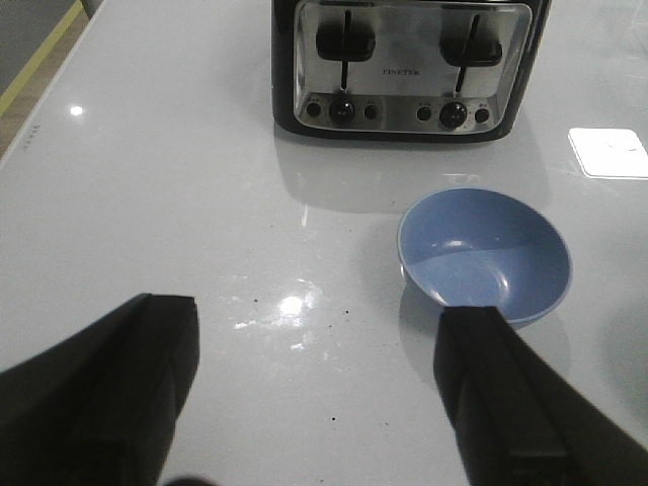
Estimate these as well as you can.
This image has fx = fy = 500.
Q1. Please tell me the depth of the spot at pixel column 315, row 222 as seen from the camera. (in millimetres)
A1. 479 mm

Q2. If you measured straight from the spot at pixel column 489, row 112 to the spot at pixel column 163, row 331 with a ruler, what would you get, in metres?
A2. 0.48 m

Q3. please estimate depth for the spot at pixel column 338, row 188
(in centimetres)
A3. 51 cm

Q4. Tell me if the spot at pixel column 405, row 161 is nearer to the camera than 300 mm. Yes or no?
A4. no

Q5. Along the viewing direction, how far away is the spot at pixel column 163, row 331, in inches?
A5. 4 in

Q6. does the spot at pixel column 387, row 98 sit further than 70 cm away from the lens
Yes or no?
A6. no

